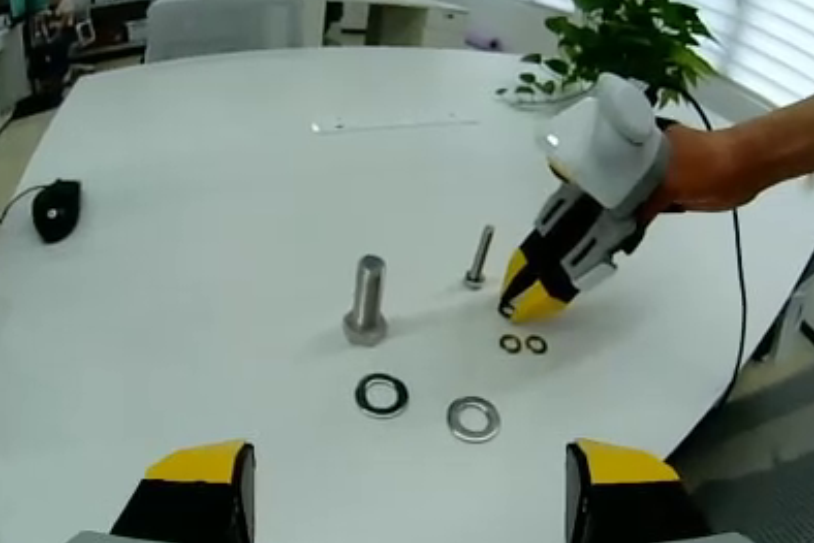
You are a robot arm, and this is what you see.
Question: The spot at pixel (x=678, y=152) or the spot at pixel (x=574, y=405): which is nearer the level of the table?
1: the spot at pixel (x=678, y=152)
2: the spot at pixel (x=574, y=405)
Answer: 2

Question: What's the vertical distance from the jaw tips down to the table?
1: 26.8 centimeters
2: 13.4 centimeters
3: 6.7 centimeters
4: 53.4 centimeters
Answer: 2

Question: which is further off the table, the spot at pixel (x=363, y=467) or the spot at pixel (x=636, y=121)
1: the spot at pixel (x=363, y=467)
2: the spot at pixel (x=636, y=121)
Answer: 2

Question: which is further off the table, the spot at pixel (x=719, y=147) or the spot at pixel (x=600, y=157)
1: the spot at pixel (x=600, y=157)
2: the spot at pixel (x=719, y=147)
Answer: 2

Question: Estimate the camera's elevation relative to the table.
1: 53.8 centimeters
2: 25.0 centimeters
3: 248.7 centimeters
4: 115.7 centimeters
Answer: 2

